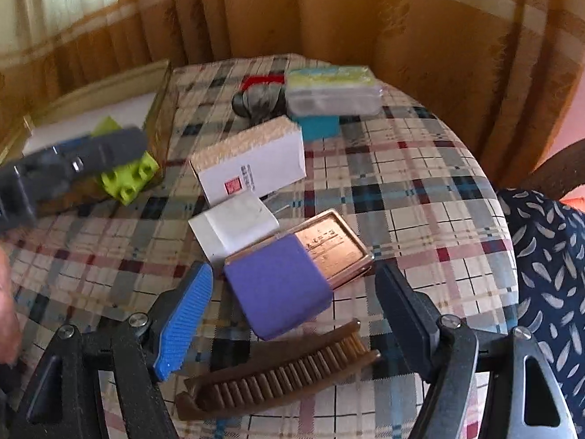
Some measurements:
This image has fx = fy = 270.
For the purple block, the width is 1.5 inches.
